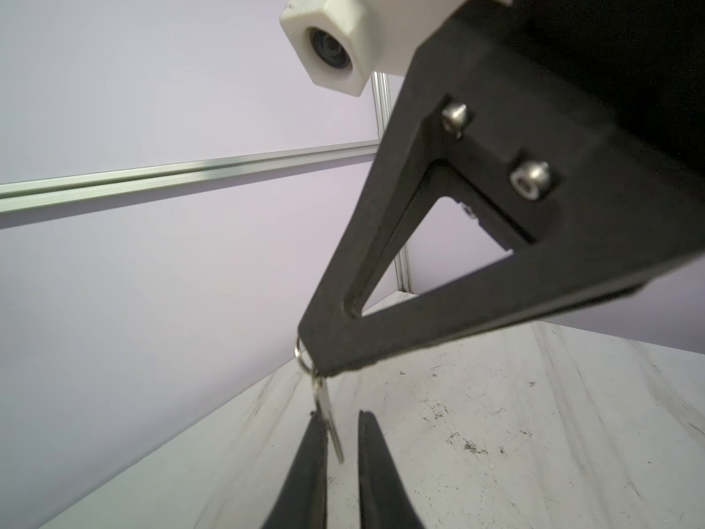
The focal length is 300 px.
The real-world distance between the spot at pixel (157, 356) and the spot at pixel (1, 181) is approximately 11.4 in.
Of the spot at pixel (272, 128) and the spot at pixel (1, 181), the one nearer the lens is the spot at pixel (1, 181).
Between the spot at pixel (413, 198) and the spot at pixel (411, 430), the one closer to the camera is the spot at pixel (413, 198).
Taking depth into account, the spot at pixel (272, 128) and the spot at pixel (50, 460) are 23.3 in apart.
Relative to the camera, the spot at pixel (157, 356) sits at a depth of 19.1 in.
The spot at pixel (363, 277) has a depth from the camera of 3.1 in.
